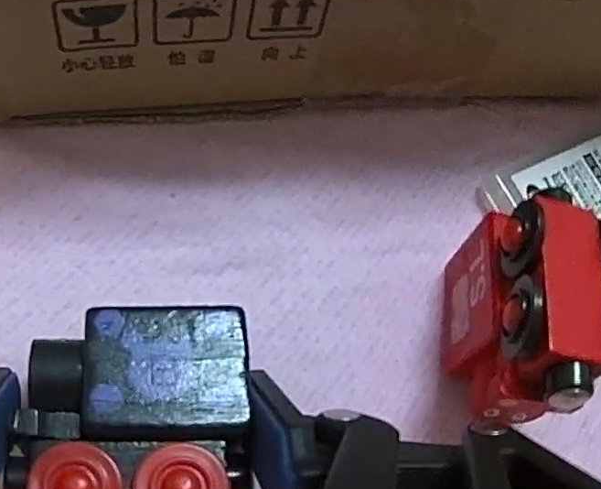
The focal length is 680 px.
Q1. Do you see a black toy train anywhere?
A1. yep

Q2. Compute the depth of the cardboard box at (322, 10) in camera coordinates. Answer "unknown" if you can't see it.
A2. 0.166 m

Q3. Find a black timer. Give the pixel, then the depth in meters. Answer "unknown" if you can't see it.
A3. unknown

